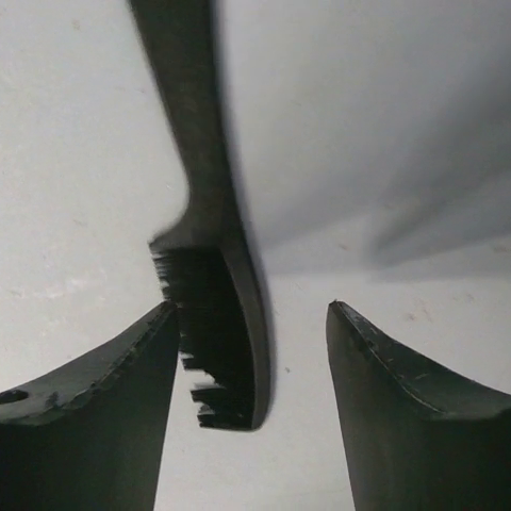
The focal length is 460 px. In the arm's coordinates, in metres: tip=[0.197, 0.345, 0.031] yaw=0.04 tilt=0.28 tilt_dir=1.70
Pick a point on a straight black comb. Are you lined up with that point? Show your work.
Straight black comb: at (201, 250)
Where the gripper would land: (253, 281)
Gap right in the picture ≈ -0.016 m
Gap up in the picture ≈ 0.014 m
Picture right, in the arm's axes = (cos(yaw), sin(yaw)) = (cos(0.04), sin(0.04)) = (0.999, 0.040)
Picture up, in the arm's axes = (-sin(yaw), cos(yaw)) = (-0.040, 0.999)
Move = gap right · picture right + gap up · picture up = -0.016 · (0.999, 0.040) + 0.014 · (-0.040, 0.999) = (-0.017, 0.013) m
Goal = tip + move = (0.197, 0.345) + (-0.017, 0.013) = (0.180, 0.358) m
Length of the move = √((-0.017)² + 0.013²) = 0.021 m
Lined up (within 0.02 m)? 0.021 ≥ 0.02, so no
